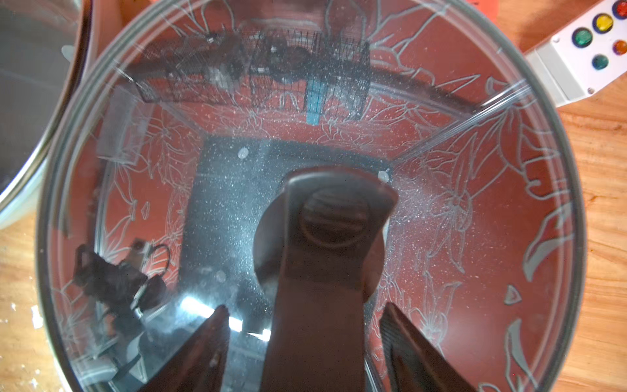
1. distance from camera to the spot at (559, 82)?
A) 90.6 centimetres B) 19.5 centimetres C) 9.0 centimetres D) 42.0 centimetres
B
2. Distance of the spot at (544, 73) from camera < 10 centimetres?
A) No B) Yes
A
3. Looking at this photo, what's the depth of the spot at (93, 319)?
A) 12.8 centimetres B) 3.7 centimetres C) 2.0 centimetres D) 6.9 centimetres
A
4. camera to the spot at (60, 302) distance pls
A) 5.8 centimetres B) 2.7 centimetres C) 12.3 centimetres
C
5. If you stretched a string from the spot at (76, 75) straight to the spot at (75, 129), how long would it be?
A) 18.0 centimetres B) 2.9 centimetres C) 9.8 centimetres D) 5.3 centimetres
B
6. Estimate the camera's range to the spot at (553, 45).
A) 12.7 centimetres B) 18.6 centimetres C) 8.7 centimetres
B
